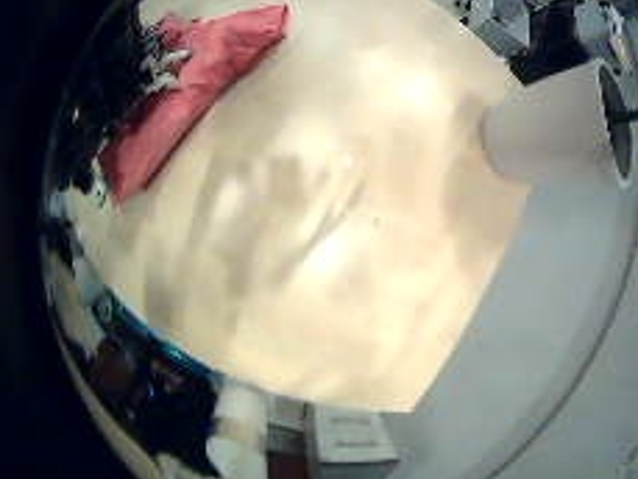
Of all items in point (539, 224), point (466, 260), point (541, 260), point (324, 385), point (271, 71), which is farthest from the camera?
point (539, 224)

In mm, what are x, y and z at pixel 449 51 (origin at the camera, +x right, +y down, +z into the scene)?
(183, -327, 222)

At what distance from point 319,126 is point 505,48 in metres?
1.184

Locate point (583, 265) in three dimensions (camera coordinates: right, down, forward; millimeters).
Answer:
(798, 118, 292)

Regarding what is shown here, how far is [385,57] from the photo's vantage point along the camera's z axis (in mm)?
237

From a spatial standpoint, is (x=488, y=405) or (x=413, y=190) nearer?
(x=413, y=190)

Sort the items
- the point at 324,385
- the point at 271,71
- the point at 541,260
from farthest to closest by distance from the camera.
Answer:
the point at 541,260 → the point at 324,385 → the point at 271,71

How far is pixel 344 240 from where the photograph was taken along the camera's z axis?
295 millimetres

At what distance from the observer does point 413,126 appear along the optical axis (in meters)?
0.257

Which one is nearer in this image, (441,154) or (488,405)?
(441,154)

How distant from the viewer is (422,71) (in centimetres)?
23.6

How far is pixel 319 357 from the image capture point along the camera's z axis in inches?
13.20

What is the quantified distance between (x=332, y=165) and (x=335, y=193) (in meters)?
0.037

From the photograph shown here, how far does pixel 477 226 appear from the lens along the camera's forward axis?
282 mm

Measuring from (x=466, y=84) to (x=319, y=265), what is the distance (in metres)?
0.384

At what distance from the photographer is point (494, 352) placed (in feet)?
1.788

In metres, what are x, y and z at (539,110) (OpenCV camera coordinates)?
(0.244, -0.162, 0.122)

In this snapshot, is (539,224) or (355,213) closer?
(355,213)

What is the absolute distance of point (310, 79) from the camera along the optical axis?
0.253 metres

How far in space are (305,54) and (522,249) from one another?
942mm

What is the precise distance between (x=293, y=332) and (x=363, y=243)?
0.175m

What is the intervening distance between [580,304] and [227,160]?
3.085 feet

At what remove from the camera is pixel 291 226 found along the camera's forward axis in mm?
294
